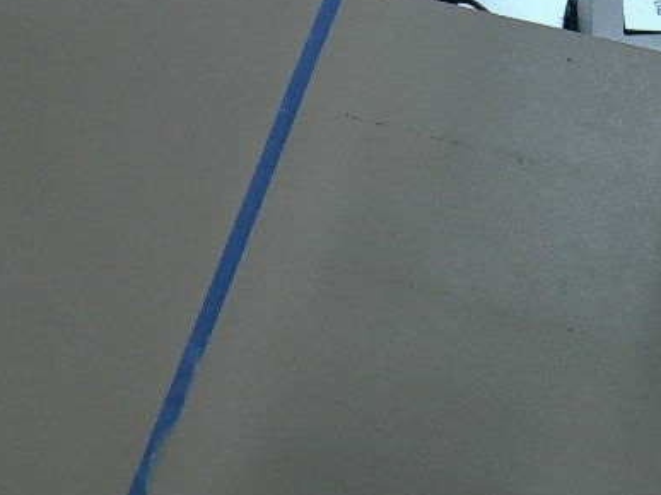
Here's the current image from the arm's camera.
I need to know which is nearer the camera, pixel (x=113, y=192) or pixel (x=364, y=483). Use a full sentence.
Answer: Of pixel (x=113, y=192) and pixel (x=364, y=483), the lower depth value goes to pixel (x=364, y=483).
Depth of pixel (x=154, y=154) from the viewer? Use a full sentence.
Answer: Relative to the camera, pixel (x=154, y=154) sits at a depth of 44.1 centimetres.
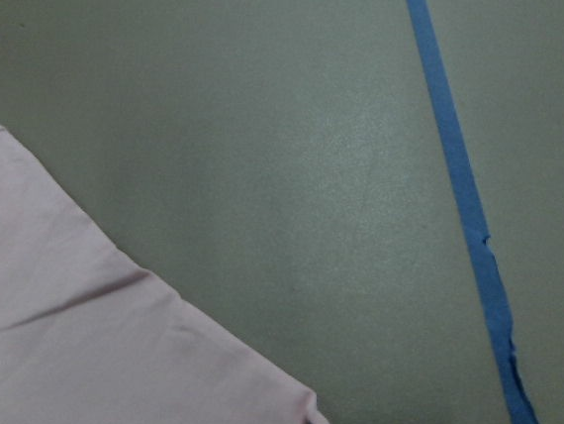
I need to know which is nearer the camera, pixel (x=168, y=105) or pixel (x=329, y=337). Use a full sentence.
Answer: Of pixel (x=168, y=105) and pixel (x=329, y=337), the lower depth value goes to pixel (x=329, y=337).
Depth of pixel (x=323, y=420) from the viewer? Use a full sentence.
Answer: Relative to the camera, pixel (x=323, y=420) sits at a depth of 16.0 centimetres.
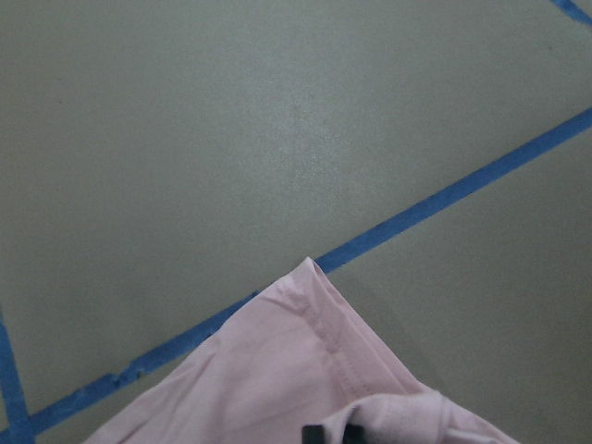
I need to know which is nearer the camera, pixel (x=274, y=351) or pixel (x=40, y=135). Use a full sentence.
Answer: Of pixel (x=274, y=351) and pixel (x=40, y=135), the lower depth value goes to pixel (x=274, y=351).
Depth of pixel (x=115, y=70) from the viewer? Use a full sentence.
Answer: Relative to the camera, pixel (x=115, y=70) sits at a depth of 29.2 centimetres.
